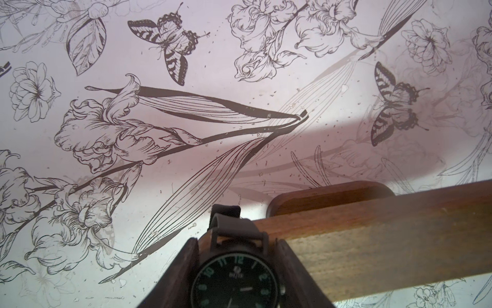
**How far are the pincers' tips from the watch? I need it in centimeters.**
2.3

